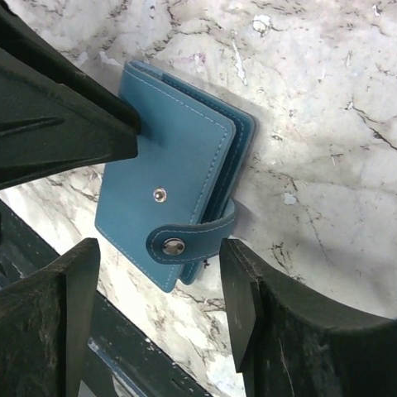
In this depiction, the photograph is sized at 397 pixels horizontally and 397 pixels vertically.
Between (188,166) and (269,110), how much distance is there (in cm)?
4.3

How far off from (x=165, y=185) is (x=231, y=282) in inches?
2.78

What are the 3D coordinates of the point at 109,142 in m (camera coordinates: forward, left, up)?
(0.160, 0.040, 0.025)

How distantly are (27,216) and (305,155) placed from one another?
27.3 centimetres

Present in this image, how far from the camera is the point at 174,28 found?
171 millimetres

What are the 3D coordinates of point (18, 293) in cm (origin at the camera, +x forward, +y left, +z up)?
(8.5, 4.4, -2.3)

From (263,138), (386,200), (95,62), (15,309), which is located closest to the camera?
(15,309)

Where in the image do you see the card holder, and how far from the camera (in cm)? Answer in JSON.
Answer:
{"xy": [179, 183], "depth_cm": 17.2}

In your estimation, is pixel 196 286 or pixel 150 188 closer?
pixel 150 188

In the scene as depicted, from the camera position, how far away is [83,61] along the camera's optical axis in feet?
0.713

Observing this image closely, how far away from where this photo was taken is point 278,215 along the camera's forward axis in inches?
6.56

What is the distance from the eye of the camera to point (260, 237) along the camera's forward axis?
0.176 meters

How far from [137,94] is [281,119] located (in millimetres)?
71

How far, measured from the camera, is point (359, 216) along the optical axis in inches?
5.71

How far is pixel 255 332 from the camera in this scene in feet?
0.297

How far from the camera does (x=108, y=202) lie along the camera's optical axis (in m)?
0.210

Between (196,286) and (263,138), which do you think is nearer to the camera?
(263,138)

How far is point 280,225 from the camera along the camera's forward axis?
0.549 ft
